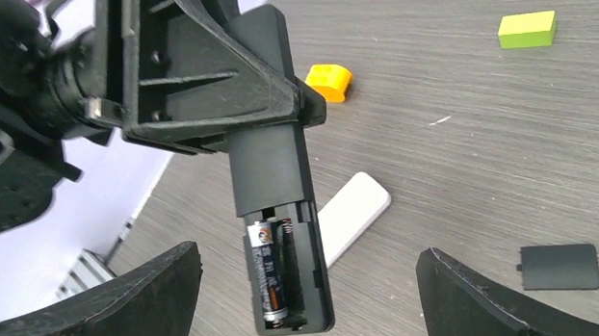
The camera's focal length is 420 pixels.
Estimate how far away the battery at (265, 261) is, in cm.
17.8
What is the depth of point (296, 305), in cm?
17.8
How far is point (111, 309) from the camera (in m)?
0.087
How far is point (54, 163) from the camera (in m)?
0.270
